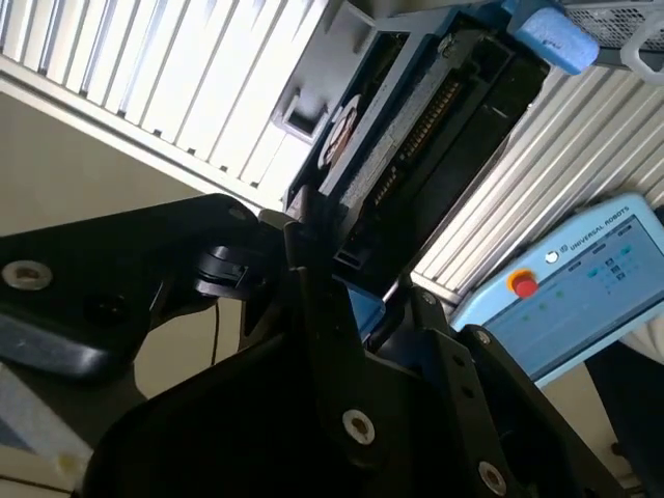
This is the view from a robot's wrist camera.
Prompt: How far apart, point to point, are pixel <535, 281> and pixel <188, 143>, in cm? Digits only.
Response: 46.8

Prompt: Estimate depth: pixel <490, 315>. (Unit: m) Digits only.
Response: 0.568

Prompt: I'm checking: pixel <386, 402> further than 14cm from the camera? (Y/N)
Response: N

